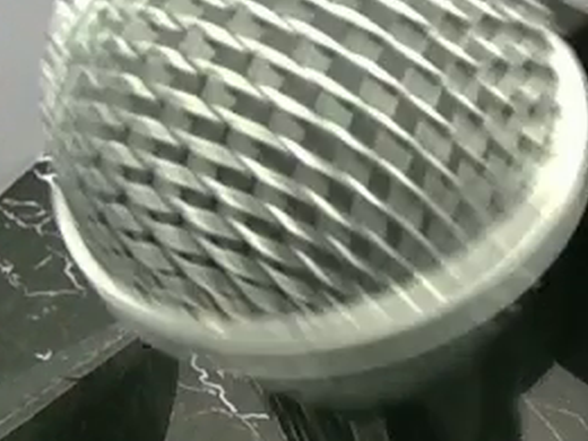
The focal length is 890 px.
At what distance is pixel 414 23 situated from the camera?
10.5cm

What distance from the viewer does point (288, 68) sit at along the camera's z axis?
103mm

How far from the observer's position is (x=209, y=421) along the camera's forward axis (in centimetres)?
63.0

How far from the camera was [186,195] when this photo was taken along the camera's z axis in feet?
0.351

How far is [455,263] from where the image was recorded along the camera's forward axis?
109 millimetres

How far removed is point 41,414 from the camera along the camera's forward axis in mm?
106

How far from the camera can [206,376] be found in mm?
649

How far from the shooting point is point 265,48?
0.103 metres

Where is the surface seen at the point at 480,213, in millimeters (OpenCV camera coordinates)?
(24, -1, 110)

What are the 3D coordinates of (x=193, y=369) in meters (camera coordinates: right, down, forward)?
(-0.070, 0.107, 0.653)

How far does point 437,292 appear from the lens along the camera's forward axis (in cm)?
10.9
